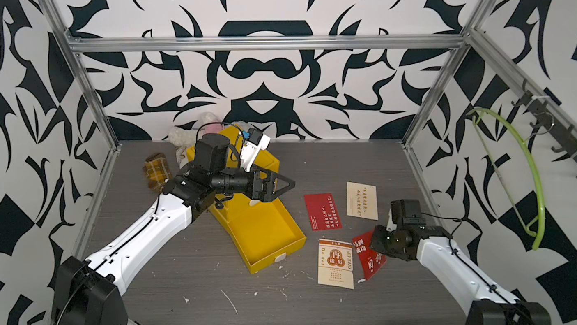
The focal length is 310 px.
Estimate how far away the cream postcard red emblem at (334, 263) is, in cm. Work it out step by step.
Physical span: about 10.3 cm
Endpoints: (317, 263), (352, 263)
Apparent span = 352 - 317 = 35 px
Depth = focal length * physical span / apparent span = 310 * 10.3 / 35 = 91.2 cm
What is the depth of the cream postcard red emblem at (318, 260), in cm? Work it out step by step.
Physical span: about 14.1 cm
Endpoints: (317, 283), (320, 237)
Apparent span = sqrt((320 - 317)^2 + (283 - 237)^2) = 46 px
Depth = focal length * physical span / apparent span = 310 * 14.1 / 46 = 95.0 cm
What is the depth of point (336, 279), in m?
0.885
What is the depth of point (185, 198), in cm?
55.8
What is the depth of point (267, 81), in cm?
106.8
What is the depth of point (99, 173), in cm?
119.0
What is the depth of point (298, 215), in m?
1.025
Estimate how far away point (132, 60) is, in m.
1.005
